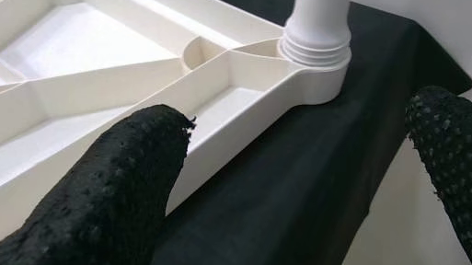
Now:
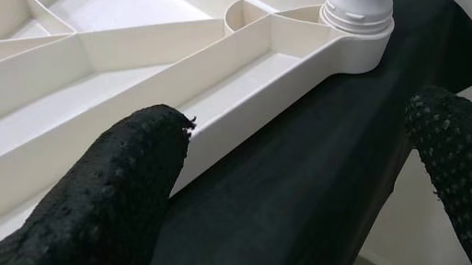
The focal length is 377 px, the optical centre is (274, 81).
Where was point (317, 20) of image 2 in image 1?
[275, 54]
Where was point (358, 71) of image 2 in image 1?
[319, 101]
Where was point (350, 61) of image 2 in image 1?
[310, 92]
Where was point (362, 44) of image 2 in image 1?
[320, 76]
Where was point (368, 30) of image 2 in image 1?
[325, 62]
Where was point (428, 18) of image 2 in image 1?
[391, 42]
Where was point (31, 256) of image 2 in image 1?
on the gripper
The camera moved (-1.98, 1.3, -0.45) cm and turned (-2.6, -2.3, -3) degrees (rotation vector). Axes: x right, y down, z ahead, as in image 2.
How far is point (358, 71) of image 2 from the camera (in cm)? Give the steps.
Match in image 1: (319, 101)
Lens distortion: small
Without the rotation = (319, 101) rotated by (2.6, 2.3, 3) degrees = (334, 87)
Shift in x = 334 - 358 = -24 px
Pixels from centre = 334 - 274 = 60 px
Depth = (focal length × move right - pixels from centre × move ahead) / shift = (377 × (-1.98) - 60 × (-0.45)) / (-24) = (-746.46 - (-27)) / (-24) = -719.46 / (-24) = 30.0 cm
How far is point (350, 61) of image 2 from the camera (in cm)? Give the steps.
Match in image 1: (310, 92)
Lens distortion: small
Without the rotation = (310, 92) rotated by (2.6, 2.3, 3) degrees = (325, 77)
Shift in x = 325 - 350 = -25 px
Pixels from centre = 325 - 274 = 51 px
Depth = (focal length × move right - pixels from centre × move ahead) / shift = (377 × (-1.98) - 51 × (-0.45)) / (-25) = (-746.46 - (-22.95)) / (-25) = -723.51 / (-25) = 28.9 cm
